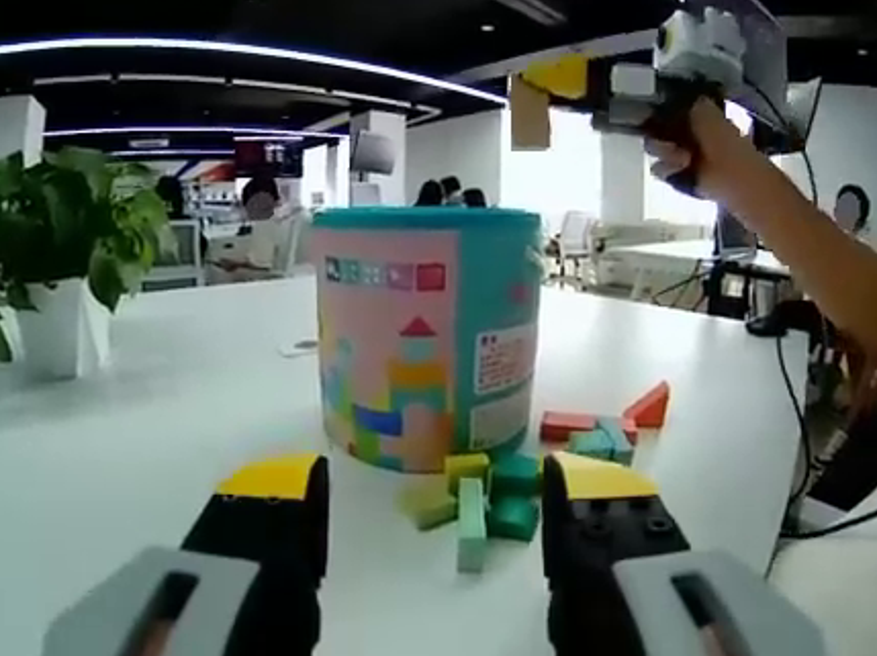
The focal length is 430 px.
1. Which would a tape measure from the camera show a bigger reading for, the green block at (512, 516) or the potted plant at (58, 236)?
the potted plant
2. If this photo were flipped left-to-right, would the green block at (512, 516) appear to the left or right of the potted plant at (58, 236)?
left
3. Using a heat-style depth colormap where near is light and far is dark, would the green block at (512, 516) or the potted plant at (58, 236) be the lighter patch? Answer the green block at (512, 516) or the potted plant at (58, 236).
the green block
4. Suppose you tipped the photo onto its side so its top edge faced right. Which of the potted plant at (58, 236) or the green block at (512, 516) would sit nearer the left edge?
the green block
